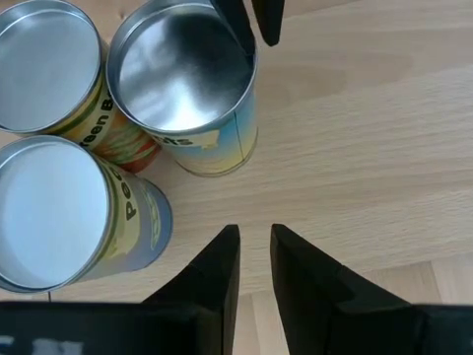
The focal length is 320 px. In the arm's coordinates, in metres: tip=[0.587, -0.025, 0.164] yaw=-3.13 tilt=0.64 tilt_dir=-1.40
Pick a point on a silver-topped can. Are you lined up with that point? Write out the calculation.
Silver-topped can: pixel (179, 67)
Going straight down, the gripper lands at: (259, 255)
Offset right in the image ≈ -0.031 m
Offset up in the image ≈ 0.076 m
Image right, in the arm's axes = (cos(yaw), sin(yaw)) = (cos(-3.13), sin(-3.13)) = (-1.000, -0.012)
Image up, in the arm's axes = (-sin(yaw), cos(yaw)) = (0.012, -1.000)
Move = offset right × image right + offset up × image up = -0.031 × (-1.000, -0.012) + 0.076 × (0.012, -1.000) = (0.032, -0.076) m
Target = tip + move = (0.587, -0.025) + (0.032, -0.076) = (0.619, -0.101) m
Distance to move = √(0.032² + (-0.076)²) = 0.082 m
Lined up (within 0.02 m)? 0.082 ≥ 0.02, so no
